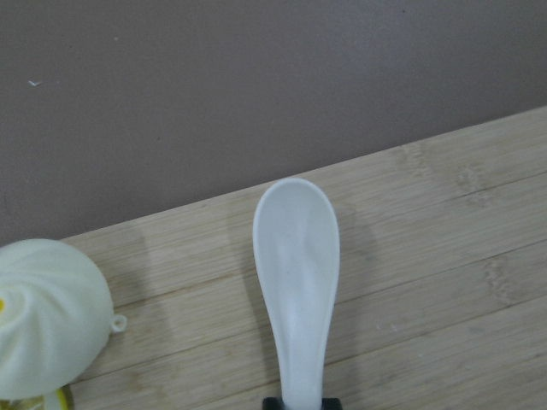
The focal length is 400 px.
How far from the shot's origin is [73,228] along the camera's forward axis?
0.199 metres

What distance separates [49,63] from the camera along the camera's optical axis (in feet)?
0.750

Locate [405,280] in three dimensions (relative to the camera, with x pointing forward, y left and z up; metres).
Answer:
(0.177, -0.058, -0.033)

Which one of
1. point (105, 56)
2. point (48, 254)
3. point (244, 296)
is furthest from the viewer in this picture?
point (105, 56)

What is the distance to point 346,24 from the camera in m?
0.239

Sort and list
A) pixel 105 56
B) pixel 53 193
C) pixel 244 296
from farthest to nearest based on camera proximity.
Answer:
pixel 105 56
pixel 53 193
pixel 244 296

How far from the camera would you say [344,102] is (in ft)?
0.729

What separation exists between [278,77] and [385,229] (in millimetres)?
107

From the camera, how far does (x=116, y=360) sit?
165 millimetres

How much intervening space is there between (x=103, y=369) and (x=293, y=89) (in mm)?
168

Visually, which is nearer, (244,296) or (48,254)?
(48,254)

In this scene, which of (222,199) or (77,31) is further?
(77,31)

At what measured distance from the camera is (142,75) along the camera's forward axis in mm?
226

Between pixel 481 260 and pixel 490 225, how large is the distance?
0.058ft

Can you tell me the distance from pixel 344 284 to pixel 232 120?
0.106m

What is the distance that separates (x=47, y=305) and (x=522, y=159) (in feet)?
0.713

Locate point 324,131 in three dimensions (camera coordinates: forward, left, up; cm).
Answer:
(21.7, -2.7, 4.2)

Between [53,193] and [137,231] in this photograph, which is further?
[53,193]

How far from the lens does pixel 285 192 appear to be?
171 millimetres

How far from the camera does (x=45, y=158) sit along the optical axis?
0.210m

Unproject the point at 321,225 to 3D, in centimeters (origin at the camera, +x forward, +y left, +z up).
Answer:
(17.1, -2.1, -0.8)

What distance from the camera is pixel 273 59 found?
231mm

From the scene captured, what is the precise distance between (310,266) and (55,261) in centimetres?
9.9
